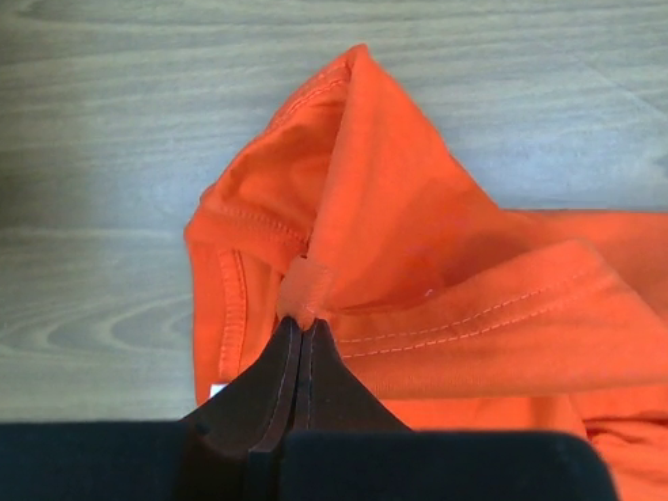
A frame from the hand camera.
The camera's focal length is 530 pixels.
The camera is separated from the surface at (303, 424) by 3 inches.
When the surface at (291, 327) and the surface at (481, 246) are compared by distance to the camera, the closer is the surface at (291, 327).
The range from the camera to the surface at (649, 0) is 11 inches.
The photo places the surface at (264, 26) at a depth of 11 inches.
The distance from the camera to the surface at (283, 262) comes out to 11 inches.
